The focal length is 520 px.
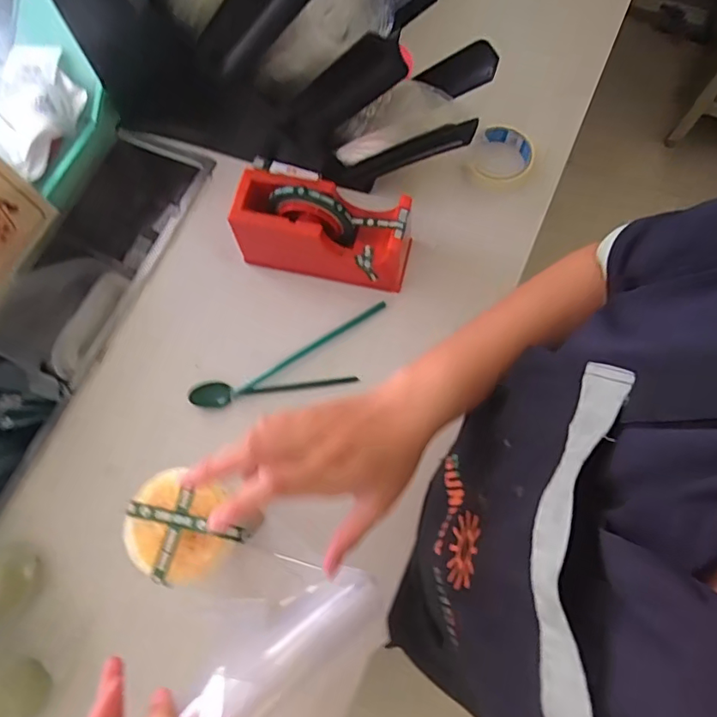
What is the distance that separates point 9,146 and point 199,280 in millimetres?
303

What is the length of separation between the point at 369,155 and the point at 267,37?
0.163 m

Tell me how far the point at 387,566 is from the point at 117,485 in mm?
333

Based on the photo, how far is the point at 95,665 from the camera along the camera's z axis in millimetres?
551

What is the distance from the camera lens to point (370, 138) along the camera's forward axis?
0.608 m

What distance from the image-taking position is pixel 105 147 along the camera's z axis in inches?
29.38

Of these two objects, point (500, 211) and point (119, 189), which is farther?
point (119, 189)

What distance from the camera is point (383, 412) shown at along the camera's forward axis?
362mm

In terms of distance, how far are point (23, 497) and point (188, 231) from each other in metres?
0.369

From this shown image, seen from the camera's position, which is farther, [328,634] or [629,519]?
[328,634]

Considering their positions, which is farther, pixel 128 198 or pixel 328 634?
pixel 128 198

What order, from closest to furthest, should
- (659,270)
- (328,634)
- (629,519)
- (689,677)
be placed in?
(689,677), (629,519), (659,270), (328,634)

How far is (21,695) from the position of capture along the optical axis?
486 mm

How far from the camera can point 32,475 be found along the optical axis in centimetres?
59.8

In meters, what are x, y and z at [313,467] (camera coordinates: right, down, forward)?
(-0.028, 0.068, 0.322)

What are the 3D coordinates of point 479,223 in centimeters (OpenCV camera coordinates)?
(16.3, -18.3, 70.1)

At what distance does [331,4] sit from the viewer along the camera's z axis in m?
0.509

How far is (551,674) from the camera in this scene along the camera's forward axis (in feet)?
0.794

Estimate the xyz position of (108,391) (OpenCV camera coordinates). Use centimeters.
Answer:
(-30.7, 4.1, 63.7)

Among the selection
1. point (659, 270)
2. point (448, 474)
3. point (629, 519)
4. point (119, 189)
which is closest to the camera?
point (629, 519)

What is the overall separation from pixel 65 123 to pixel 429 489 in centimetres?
65.0

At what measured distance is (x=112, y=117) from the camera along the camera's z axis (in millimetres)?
722

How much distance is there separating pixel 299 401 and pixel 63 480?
0.950ft
